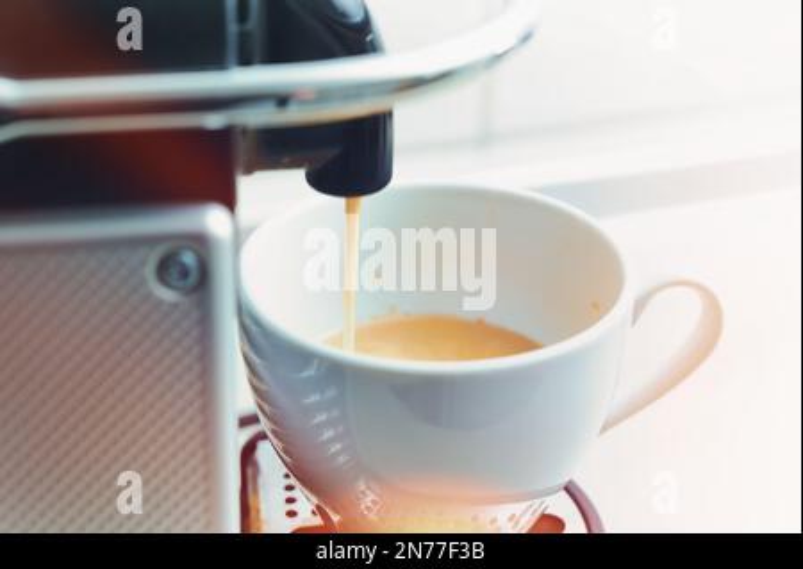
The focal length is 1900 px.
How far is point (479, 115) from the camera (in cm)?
59.4
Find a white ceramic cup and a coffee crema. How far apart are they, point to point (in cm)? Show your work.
White ceramic cup: at (452, 405), depth ≈ 38.3 cm
Coffee crema: at (434, 339), depth ≈ 44.9 cm
Offset in the image plane ≈ 1.2 cm
Depth offset = 44.9 - 38.3 = 6.6 cm
Total distance = √(offset in the image plane² + depth offset²) = √(1.2² + 6.6²) = 6.7 cm
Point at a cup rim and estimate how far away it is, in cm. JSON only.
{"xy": [459, 364], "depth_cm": 38.1}
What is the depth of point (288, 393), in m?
0.397
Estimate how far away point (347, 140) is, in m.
0.373
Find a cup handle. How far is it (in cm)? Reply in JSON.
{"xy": [680, 357], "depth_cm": 44.4}
